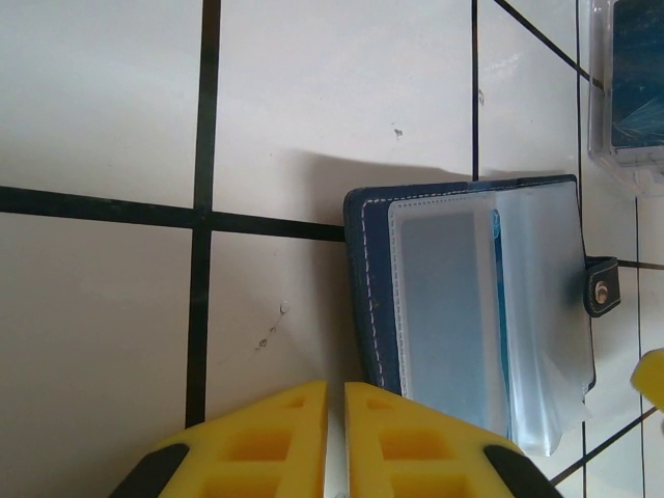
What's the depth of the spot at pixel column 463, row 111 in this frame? 14.3 centimetres.
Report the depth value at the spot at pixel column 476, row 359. 12.1 centimetres.
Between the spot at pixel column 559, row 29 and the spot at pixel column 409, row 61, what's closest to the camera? The spot at pixel column 409, row 61.
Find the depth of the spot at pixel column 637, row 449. 25.7 centimetres.
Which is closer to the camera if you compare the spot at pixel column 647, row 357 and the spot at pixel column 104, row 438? The spot at pixel column 104, row 438.
